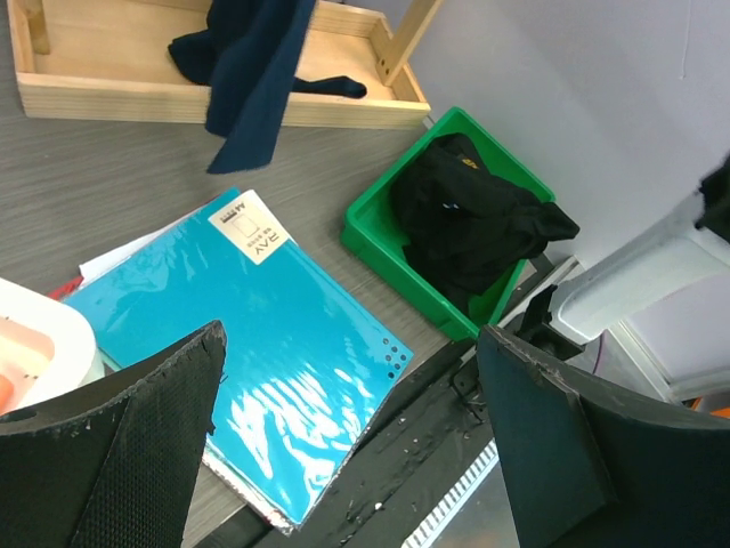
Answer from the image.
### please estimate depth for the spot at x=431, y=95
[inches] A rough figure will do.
I'd estimate 35 inches.

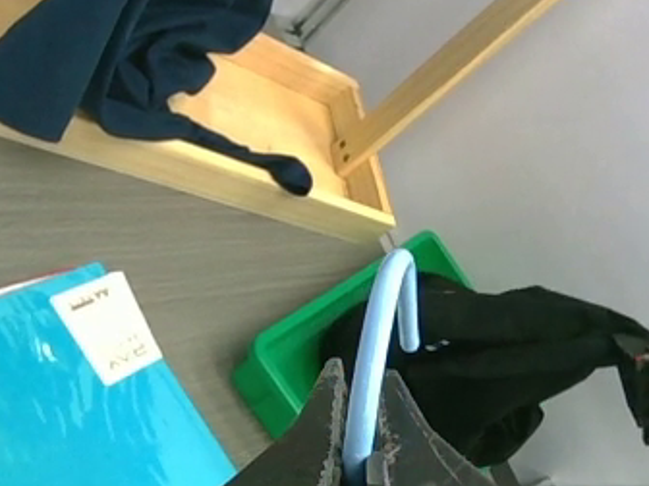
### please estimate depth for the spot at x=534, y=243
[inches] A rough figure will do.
I'd estimate 37 inches.

